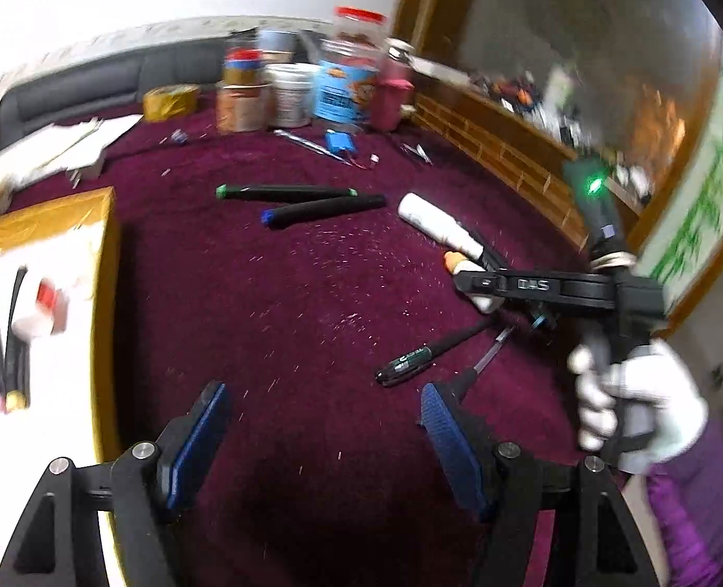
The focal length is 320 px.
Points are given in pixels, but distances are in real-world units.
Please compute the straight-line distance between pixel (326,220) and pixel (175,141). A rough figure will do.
Looks like 29 cm.
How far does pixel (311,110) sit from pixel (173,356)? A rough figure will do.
Estimated: 47 cm.
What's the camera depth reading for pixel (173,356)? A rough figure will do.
That's 17 cm.
